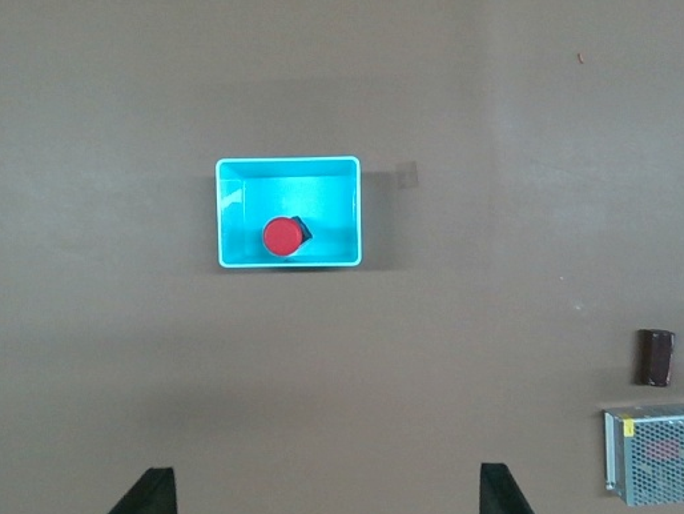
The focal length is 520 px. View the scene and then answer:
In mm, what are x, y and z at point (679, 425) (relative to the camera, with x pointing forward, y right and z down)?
(534, 368, 183)

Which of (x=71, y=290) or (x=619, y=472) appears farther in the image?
(x=71, y=290)

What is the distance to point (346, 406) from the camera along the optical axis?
0.590m

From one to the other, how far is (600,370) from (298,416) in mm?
352

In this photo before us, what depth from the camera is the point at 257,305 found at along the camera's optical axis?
0.594 meters

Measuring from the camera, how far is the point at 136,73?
597mm

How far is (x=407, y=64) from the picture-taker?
1.897 feet

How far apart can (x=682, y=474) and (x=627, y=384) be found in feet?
0.362

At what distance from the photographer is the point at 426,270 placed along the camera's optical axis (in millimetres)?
582

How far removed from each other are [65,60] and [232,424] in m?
0.454

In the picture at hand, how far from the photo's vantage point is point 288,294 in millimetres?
592

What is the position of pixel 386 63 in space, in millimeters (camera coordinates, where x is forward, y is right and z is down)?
(580, 50, -214)

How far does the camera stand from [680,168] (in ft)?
1.844

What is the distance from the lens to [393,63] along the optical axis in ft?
1.901

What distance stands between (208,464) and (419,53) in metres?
0.528

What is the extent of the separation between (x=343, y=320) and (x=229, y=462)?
0.217m

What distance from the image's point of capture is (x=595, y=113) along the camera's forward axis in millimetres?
567

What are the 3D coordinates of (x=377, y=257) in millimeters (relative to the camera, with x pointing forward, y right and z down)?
(585, 40, 1)

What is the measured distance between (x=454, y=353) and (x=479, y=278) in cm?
9.0
